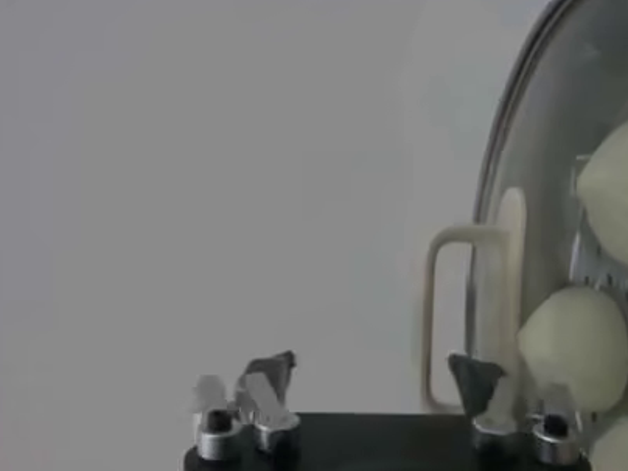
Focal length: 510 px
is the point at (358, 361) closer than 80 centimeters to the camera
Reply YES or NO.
YES
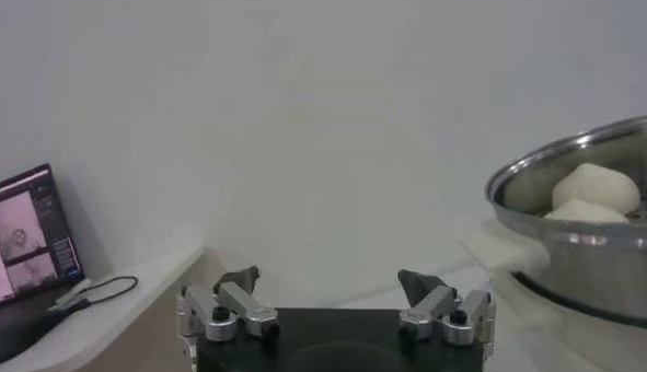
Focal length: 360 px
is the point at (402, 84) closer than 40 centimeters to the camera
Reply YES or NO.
NO
